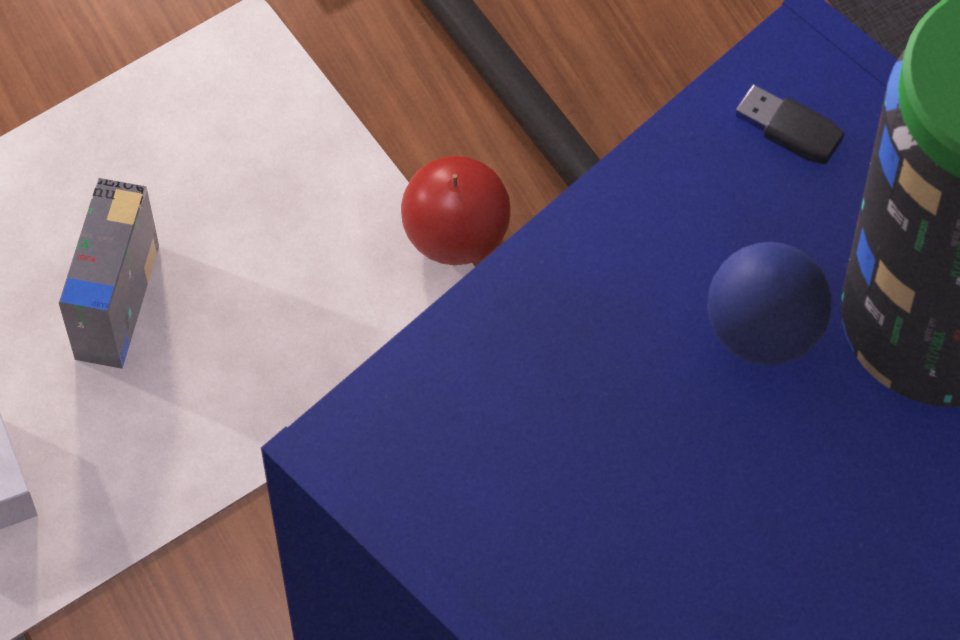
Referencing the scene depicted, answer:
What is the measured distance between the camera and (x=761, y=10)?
177.0cm

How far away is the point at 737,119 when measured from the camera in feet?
3.258

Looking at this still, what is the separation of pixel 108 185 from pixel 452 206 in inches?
7.62

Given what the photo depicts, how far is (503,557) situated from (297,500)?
0.241 feet

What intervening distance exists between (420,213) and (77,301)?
200mm

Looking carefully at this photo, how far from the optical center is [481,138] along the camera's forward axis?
1729 millimetres

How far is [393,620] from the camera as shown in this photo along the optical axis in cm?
95.2

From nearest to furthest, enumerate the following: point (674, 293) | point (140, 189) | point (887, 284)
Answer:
point (887, 284) < point (674, 293) < point (140, 189)

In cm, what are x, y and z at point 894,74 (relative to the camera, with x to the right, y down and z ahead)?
(12.0, -7.1, 84.4)

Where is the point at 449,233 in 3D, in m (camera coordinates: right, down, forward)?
(-0.017, -0.049, 1.641)

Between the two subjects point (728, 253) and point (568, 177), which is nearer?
point (728, 253)

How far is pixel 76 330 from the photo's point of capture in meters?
1.623

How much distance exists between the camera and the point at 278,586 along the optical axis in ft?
5.236

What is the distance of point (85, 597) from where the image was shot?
1594mm

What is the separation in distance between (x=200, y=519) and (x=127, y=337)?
0.387ft

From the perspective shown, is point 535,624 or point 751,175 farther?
point 751,175

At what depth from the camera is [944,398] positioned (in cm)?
93.0
